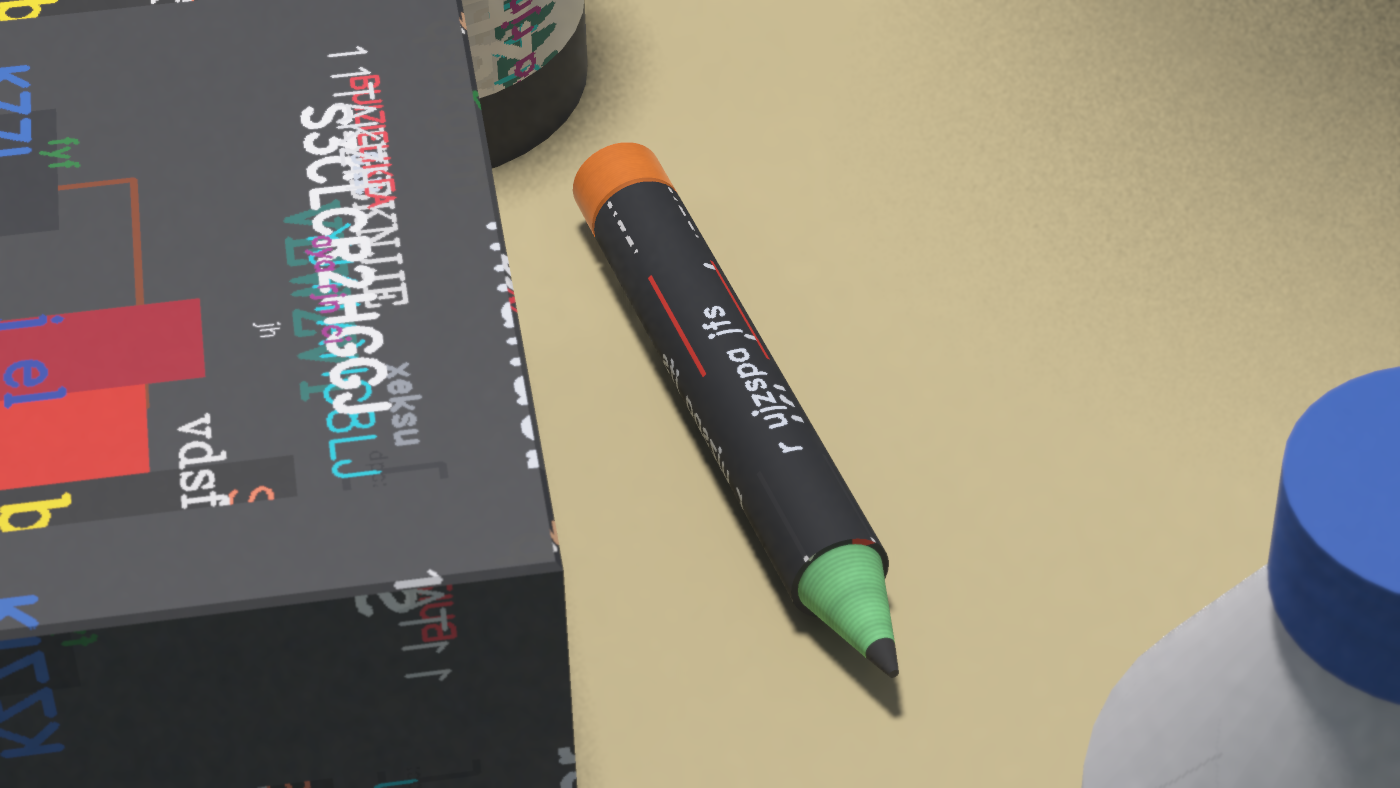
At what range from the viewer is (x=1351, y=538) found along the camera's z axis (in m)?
0.277

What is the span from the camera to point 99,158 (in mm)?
415

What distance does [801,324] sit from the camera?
0.508 m

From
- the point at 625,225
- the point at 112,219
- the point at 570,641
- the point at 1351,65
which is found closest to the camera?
the point at 112,219

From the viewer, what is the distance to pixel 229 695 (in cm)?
36.7

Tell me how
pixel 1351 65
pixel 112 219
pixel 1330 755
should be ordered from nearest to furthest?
pixel 1330 755, pixel 112 219, pixel 1351 65

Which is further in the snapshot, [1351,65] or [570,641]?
[1351,65]

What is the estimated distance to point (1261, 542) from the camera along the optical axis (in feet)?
1.549

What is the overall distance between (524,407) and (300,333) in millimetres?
30

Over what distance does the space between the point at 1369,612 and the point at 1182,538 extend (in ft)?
0.649

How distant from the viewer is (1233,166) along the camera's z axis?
0.535 metres

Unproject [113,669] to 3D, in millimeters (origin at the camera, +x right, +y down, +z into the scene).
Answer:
(-64, 30, 361)

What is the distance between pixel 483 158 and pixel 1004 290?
12.5 centimetres

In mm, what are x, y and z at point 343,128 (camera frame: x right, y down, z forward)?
(-45, -34, 419)

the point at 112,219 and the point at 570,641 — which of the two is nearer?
the point at 112,219

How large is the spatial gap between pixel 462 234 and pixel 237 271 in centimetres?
2.8

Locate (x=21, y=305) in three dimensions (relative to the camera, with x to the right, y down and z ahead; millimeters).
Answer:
(-81, -11, 395)

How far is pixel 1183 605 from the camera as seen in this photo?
1.520 feet

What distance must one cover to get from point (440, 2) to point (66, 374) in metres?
0.083

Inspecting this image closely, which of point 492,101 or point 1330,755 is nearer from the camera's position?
point 1330,755

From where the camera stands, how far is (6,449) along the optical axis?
0.376 m

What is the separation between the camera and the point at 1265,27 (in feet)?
1.846

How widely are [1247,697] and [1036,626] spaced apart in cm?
16.7
